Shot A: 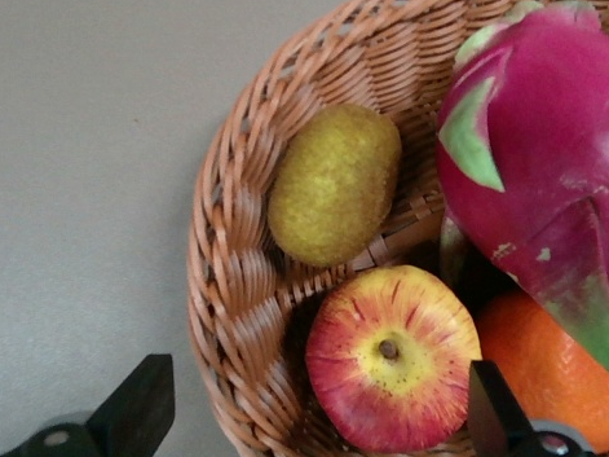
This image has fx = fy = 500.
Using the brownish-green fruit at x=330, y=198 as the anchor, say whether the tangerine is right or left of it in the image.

right

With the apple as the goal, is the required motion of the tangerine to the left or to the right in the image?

left

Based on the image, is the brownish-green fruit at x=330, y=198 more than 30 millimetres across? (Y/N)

Y

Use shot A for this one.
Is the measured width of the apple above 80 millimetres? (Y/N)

N

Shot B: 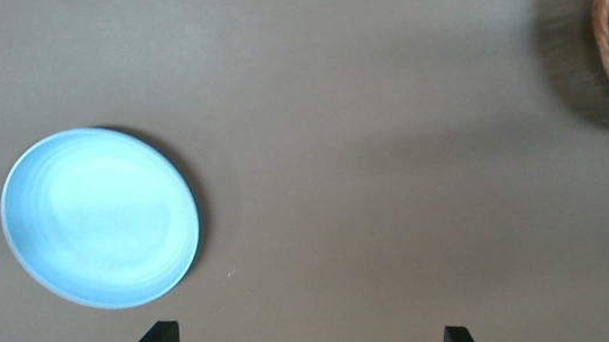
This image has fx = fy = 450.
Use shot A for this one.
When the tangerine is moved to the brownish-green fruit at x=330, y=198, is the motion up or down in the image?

up

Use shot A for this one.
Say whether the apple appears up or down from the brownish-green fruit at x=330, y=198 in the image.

down

